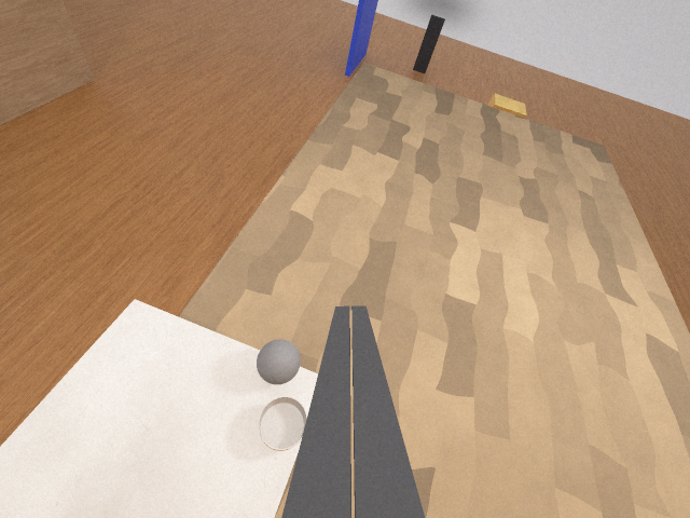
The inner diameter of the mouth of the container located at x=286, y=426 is 6 cm.
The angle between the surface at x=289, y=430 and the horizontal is 0 degrees.
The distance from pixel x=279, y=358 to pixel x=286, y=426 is 8 cm.
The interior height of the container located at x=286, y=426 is 2 cm.
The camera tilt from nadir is 39 degrees.
